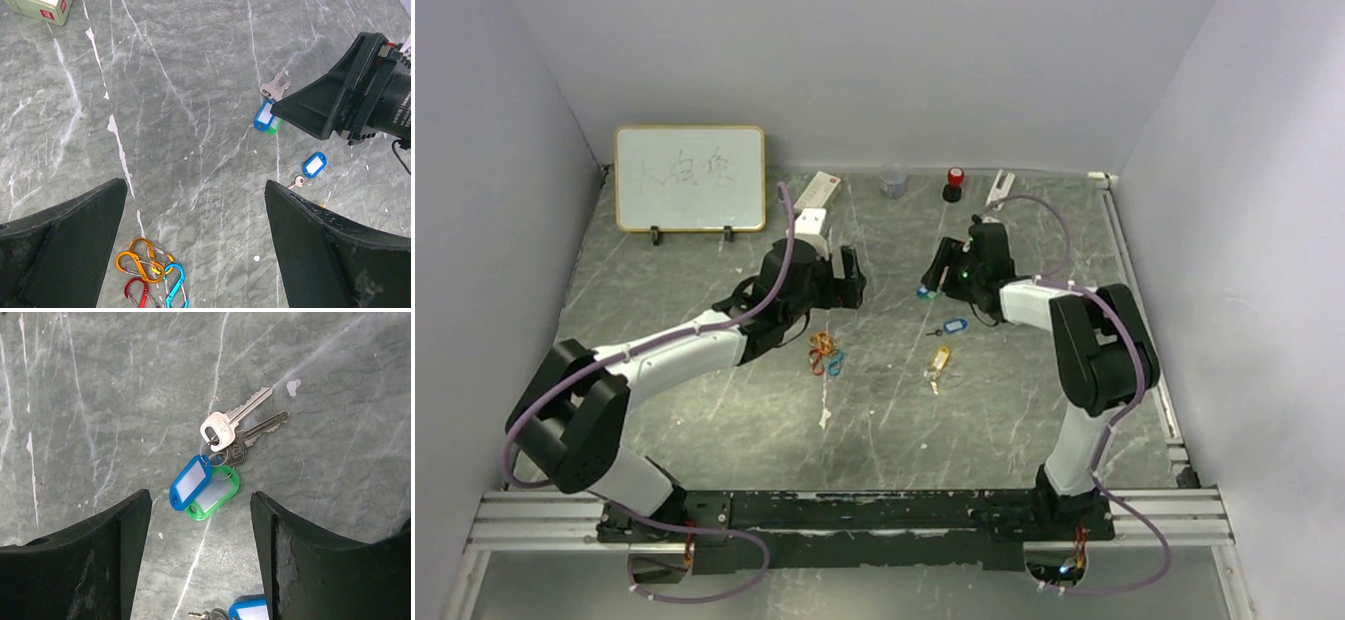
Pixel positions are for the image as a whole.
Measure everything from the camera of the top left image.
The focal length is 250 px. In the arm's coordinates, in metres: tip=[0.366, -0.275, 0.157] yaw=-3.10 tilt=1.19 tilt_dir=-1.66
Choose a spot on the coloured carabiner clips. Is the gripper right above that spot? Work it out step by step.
Coloured carabiner clips: at (151, 272)
Spot straight below the gripper: (168, 208)
Gap right in the picture: about -0.015 m
Gap up in the picture: about -0.066 m
Picture right, in the arm's axes = (cos(yaw), sin(yaw)) = (cos(-3.10), sin(-3.10)) = (-0.999, -0.042)
Picture up, in the arm's axes = (-sin(yaw), cos(yaw)) = (0.042, -0.999)
Move = gap right * picture right + gap up * picture up = -0.015 * (-0.999, -0.042) + (-0.066) * (0.042, -0.999) = (0.012, 0.067) m
Target = tip + move = (0.366, -0.275) + (0.012, 0.067) = (0.378, -0.208) m
Distance to move = sqrt(0.012^2 + 0.067^2) = 0.068 m
Lined up (within 0.02 m)? 0.068 >= 0.02, so no
